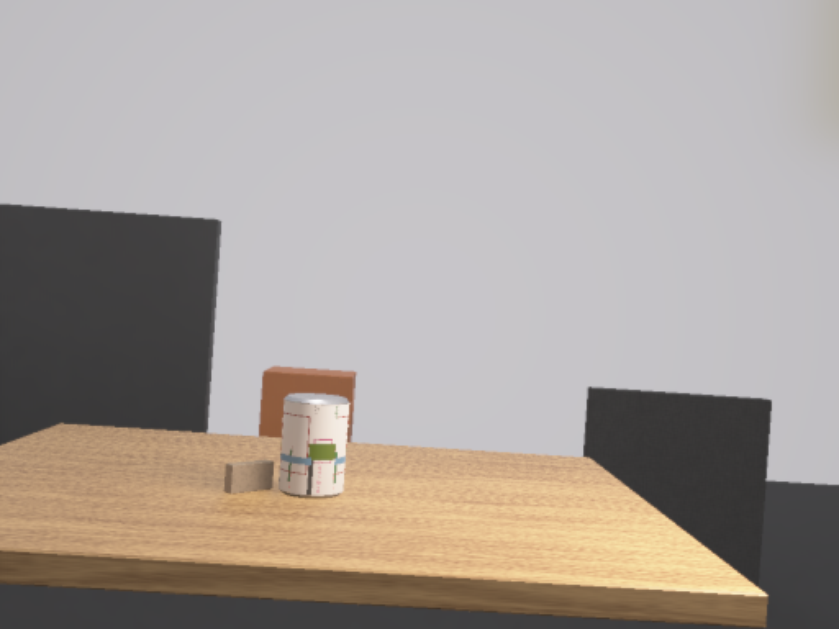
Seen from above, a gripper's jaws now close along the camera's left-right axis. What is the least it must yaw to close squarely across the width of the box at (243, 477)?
44°

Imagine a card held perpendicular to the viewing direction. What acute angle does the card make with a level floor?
89°

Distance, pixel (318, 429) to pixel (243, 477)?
10.1 centimeters

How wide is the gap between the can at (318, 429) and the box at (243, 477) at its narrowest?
0.7 centimeters

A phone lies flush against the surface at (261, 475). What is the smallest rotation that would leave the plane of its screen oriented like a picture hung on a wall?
0°

